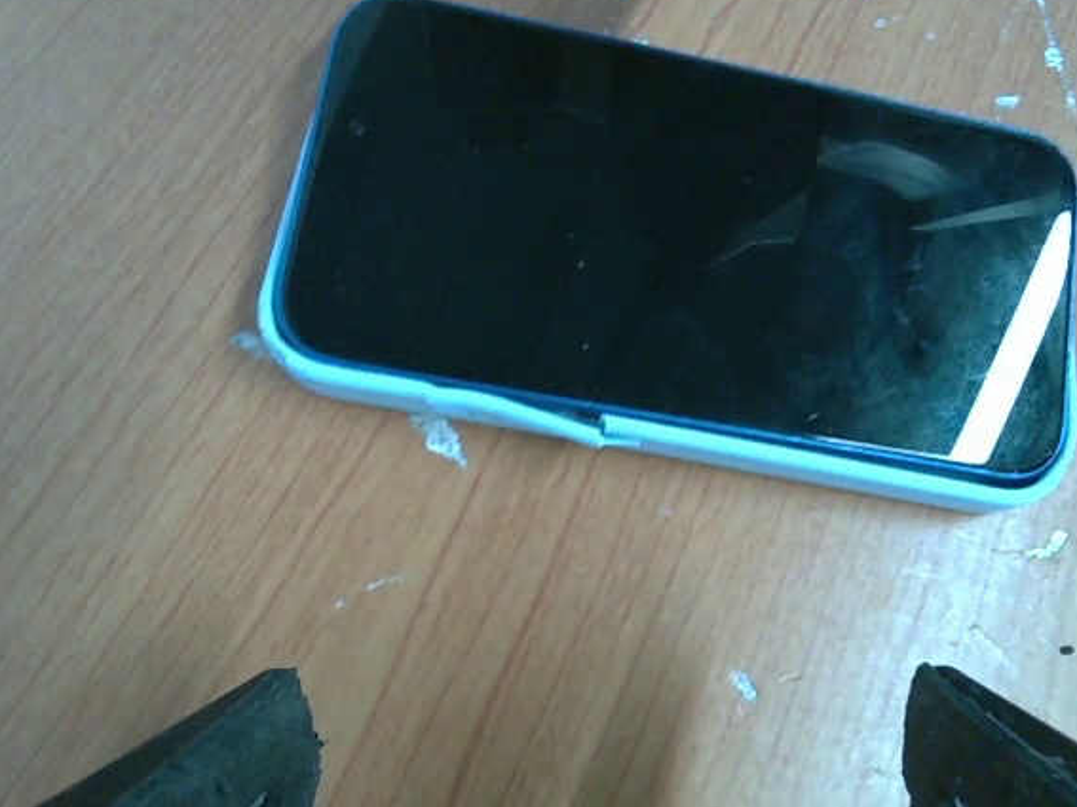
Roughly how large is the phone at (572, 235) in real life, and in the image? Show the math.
True size ≈ 15.0 cm
Edge pixels: (295, 180), (1074, 336)
Size in pixels = √((1074 − 295)² + (336 − 180)²) = 794 px
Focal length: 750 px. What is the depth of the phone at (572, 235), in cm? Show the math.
Depth = focal length × true size ÷ size in pixels = 750 × 15.0 ÷ 794 = 14.2 cm
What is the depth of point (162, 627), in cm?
12.1
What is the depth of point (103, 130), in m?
0.14
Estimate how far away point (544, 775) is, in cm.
12.3
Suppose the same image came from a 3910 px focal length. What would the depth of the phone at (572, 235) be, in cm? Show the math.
Depth = focal length × true size ÷ size in pixels = 3910 × 15.0 ÷ 794 = 73.9 cm
